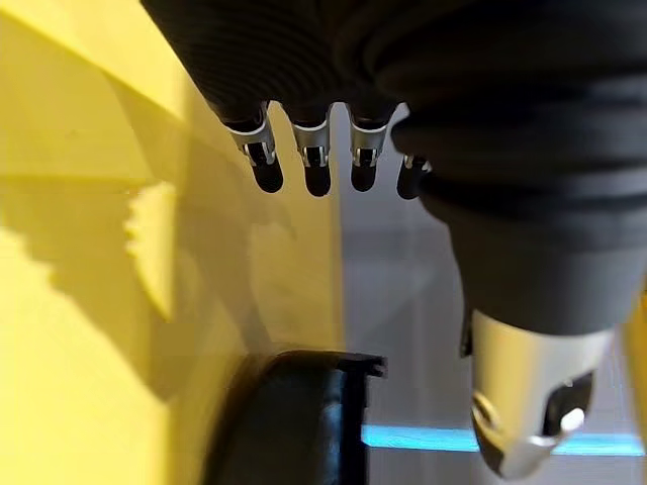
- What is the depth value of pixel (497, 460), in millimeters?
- approximately 80 millimeters
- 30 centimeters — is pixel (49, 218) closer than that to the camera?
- yes
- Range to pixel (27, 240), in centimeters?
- approximately 10.7 centimeters
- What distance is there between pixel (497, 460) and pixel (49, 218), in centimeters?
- approximately 16.1 centimeters
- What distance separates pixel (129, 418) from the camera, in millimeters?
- approximately 142 millimeters
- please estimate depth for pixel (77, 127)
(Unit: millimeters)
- approximately 123 millimeters
